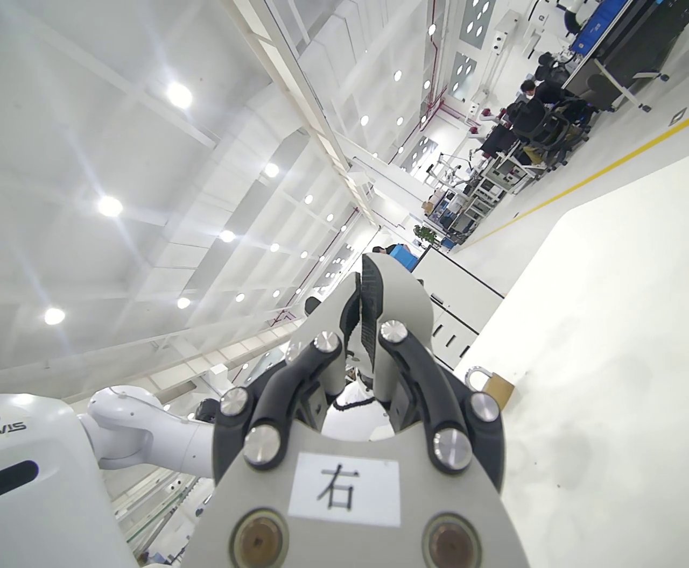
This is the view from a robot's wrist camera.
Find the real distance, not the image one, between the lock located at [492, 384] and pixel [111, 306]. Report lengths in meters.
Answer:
4.5 m.
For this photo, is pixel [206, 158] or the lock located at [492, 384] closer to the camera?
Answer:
The lock located at [492, 384].
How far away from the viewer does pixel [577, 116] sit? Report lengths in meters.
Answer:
3.6 m.
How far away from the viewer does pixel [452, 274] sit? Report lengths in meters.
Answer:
2.0 m.
